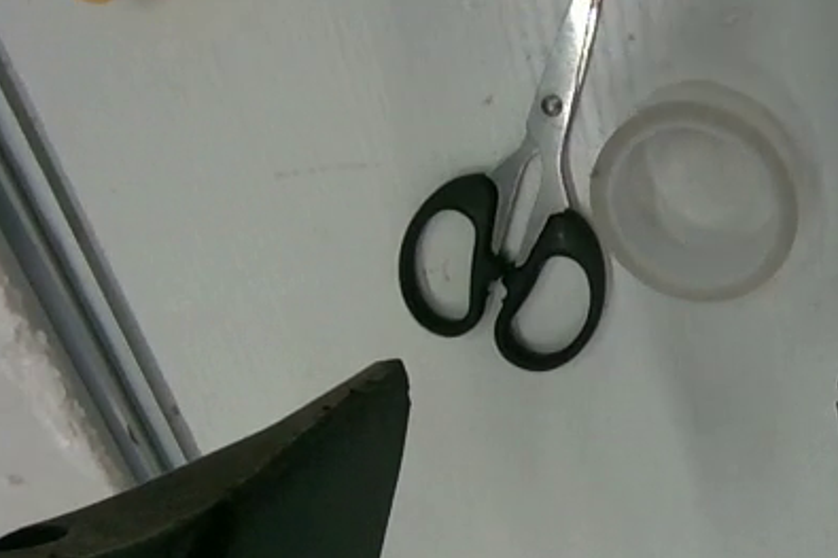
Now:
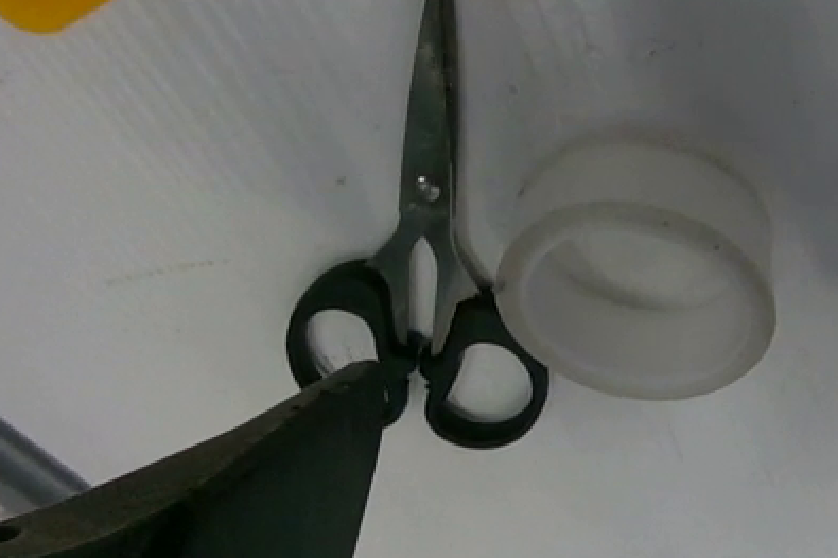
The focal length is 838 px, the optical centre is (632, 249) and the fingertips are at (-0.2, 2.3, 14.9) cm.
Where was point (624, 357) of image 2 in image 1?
[677, 260]
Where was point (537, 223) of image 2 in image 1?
[633, 120]
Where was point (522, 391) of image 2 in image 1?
[581, 311]
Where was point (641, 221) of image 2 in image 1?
[711, 118]
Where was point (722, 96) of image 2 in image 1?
[777, 57]
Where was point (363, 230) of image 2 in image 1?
[493, 144]
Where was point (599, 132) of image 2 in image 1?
[686, 76]
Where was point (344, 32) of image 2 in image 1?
out of view
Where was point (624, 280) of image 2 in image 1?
[688, 191]
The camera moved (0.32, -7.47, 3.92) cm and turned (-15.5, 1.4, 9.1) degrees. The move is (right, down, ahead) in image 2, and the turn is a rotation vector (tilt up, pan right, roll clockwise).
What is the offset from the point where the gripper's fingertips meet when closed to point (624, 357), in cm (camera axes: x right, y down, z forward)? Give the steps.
In image 1: (677, 260)
Lens distortion: small
Corrected for the turn = (677, 260) rotated by (15.5, -1.4, -9.1) degrees = (640, 23)
Shift in y = 23 - 357 = -334 px
Pixels from centre = 23 - 249 = -226 px
Depth = (focal length × move down - pixels from centre × move ahead) / shift = (838 × (-7.47) - (-226) × 3.92) / (-334) = (-6259.86 - (-885.92)) / (-334) = -5373.94 / (-334) = 16.1 cm
Right of the camera = (x - centre x) × depth / focal length = (624 - 632) × 16.1 / 838 = -0.2 cm
Down from the camera = (y - centre y) × depth / focal length = (357 - 249) × 16.1 / 838 = 2.1 cm
Offset = (right, down, depth) - fingertips = (-0.2, 2.1, 16.1) - (-0.2, 2.3, 14.9) = (0.0, -0.2, 1.2) cm
Would closing now pinch that exact spot? maybe
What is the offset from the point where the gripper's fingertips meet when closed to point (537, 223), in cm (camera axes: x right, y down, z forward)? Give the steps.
In image 1: (633, 120)
Lens distortion: small
Corrected for the turn = (633, 120) rotated by (15.5, -1.4, -9.1) degrees = (570, -124)
Shift in y = -124 - 223 = -347 px
Pixels from centre = -124 - 249 = -373 px
Depth = (focal length × move down - pixels from centre × move ahead) / shift = (838 × (-7.47) - (-373) × 3.92) / (-347) = (-6259.86 - (-1462.16)) / (-347) = -4797.7 / (-347) = 13.8 cm
Right of the camera = (x - centre x) × depth / focal length = (537 - 632) × 13.8 / 838 = -1.6 cm
Down from the camera = (y - centre y) × depth / focal length = (223 - 249) × 13.8 / 838 = -0.4 cm
Offset = (right, down, depth) - fingertips = (-1.6, -0.4, 13.8) - (-0.2, 2.3, 14.9) = (-1.4, -2.7, -1.1) cm
Would closing now pinch that exact spot? no
